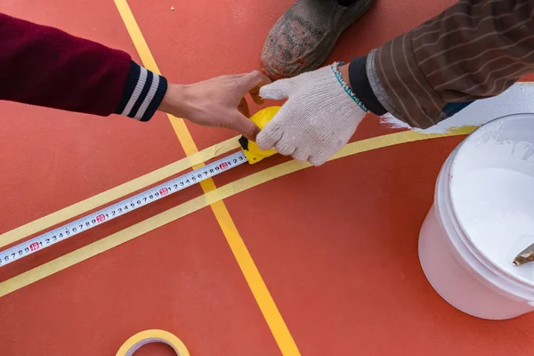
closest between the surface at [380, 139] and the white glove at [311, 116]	The white glove at [311, 116].
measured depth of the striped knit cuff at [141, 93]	35 inches.
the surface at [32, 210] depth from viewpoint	44 inches.
